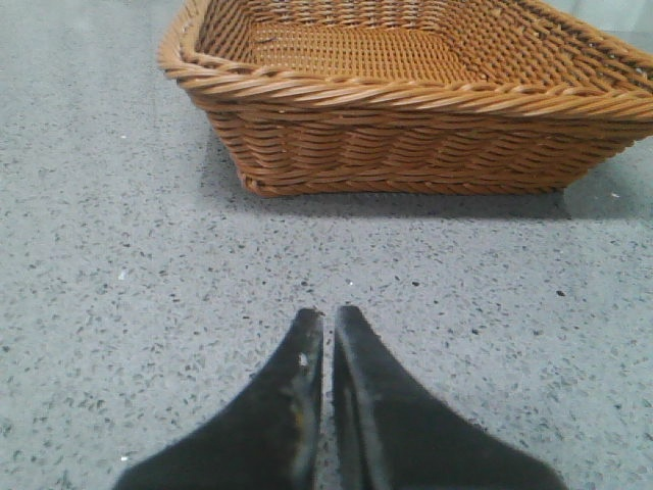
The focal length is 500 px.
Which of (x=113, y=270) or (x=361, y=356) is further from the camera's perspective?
(x=113, y=270)

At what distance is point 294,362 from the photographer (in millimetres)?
85

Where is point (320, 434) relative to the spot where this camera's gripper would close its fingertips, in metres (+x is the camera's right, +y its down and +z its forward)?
(-0.001, 0.028, 0.030)

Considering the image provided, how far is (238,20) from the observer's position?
37.1cm

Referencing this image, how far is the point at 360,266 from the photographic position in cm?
20.6

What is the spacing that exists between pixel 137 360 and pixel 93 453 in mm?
30

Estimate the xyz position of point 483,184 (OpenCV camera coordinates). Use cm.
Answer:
(7.7, -2.0, 24.8)

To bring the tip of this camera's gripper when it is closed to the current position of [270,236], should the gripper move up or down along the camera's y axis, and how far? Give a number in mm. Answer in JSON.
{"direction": "up", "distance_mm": 28}

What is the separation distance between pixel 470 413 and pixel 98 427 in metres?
0.108

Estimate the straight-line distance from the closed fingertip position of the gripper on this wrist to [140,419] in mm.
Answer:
63

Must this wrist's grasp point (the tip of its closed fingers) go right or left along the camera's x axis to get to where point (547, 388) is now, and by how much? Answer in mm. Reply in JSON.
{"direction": "right", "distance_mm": 72}

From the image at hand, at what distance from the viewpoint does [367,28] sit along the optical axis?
1.542ft

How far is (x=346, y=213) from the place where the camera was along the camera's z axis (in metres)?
0.236

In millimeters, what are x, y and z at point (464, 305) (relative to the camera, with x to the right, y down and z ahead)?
(53, 31, 193)

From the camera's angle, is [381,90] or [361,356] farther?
[381,90]

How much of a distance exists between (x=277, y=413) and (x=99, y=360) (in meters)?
0.111

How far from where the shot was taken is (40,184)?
233 millimetres

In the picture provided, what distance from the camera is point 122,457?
0.134m

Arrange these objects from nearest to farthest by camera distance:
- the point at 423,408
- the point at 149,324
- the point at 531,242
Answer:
the point at 423,408
the point at 149,324
the point at 531,242

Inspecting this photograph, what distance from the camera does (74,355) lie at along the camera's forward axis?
158 millimetres

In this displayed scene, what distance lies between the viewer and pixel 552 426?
154mm

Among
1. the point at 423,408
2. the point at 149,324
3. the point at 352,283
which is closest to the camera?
the point at 423,408

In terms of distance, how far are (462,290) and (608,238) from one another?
91 millimetres

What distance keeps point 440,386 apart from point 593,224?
0.455ft

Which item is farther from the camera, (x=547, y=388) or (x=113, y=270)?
(x=113, y=270)

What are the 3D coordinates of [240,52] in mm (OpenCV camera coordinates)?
(-57, -113, 332)

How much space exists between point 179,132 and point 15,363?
16.4 cm
